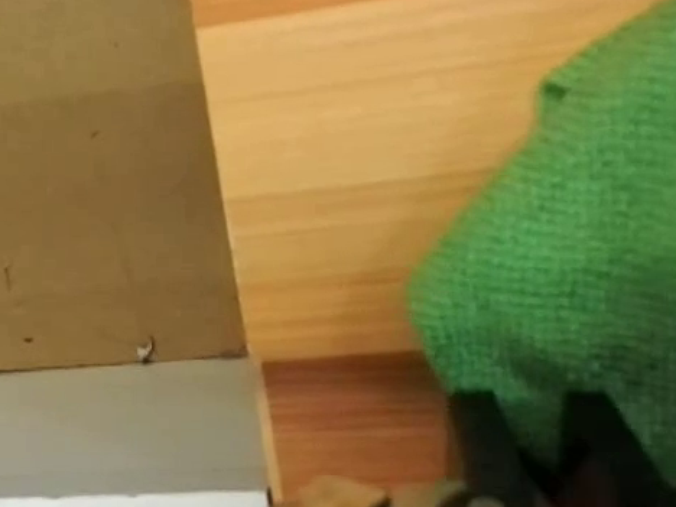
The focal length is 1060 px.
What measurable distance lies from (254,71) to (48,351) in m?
0.17

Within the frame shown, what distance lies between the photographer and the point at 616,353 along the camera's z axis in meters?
0.16

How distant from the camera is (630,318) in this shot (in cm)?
15.5

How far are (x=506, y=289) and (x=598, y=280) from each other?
0.01m

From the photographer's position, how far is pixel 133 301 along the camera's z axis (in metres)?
0.32

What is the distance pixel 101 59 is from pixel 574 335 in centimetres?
18.1

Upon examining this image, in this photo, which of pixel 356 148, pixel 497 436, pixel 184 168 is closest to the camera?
pixel 497 436

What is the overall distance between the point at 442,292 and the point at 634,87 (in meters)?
0.04

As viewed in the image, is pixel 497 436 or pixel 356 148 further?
pixel 356 148

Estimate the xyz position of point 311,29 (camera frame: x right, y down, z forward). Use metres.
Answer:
(-0.004, -0.037, 0.181)

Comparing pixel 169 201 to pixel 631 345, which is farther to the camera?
pixel 169 201

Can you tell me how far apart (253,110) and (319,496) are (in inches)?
3.38

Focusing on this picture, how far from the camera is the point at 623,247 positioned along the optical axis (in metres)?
0.15

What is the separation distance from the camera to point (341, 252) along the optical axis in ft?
0.61

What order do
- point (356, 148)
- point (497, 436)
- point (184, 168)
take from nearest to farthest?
point (497, 436) → point (356, 148) → point (184, 168)

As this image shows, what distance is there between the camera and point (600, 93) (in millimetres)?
159

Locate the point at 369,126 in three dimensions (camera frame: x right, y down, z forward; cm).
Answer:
(0.5, -2.1, 18.1)

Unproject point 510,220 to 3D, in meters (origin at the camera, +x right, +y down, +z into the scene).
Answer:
(0.026, -0.005, 0.161)

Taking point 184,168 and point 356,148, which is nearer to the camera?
point 356,148

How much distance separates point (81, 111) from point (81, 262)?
0.144 ft

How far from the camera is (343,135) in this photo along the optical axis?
0.599ft

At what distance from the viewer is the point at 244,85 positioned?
18.6 centimetres

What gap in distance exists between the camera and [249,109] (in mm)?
187
